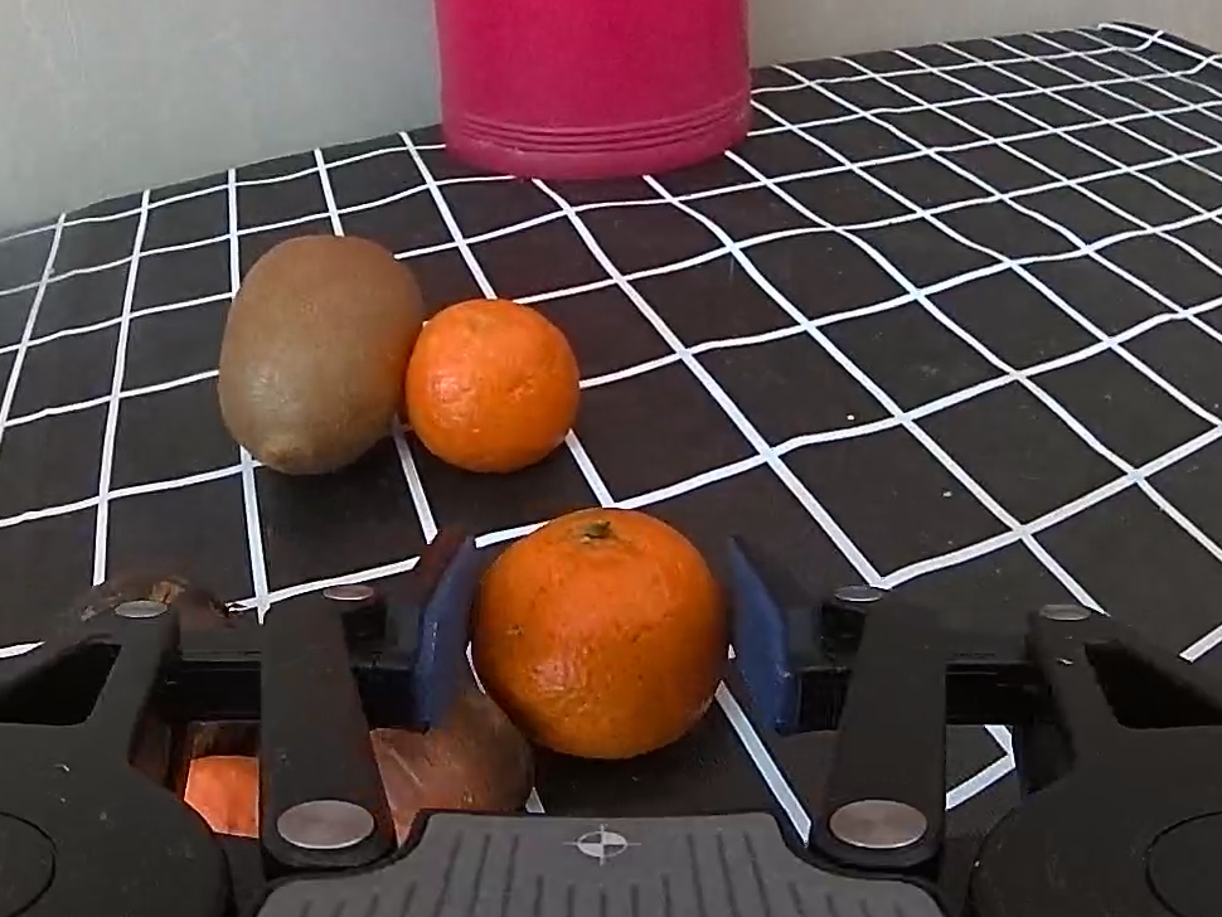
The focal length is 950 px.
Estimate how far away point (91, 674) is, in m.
0.081
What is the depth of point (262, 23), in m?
0.393
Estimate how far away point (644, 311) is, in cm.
27.0
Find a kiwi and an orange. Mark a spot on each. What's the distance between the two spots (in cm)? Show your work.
Kiwi: at (326, 316), depth ≈ 20.1 cm
Orange: at (494, 386), depth ≈ 19.9 cm
Gap across the image ≈ 4.0 cm
Depth gap = 20.1 - 19.9 = 0.2 cm
Distance = sqrt(gap across the image^2 + depth gap^2) = sqrt(4.0^2 + 0.2^2) = 4.0 cm
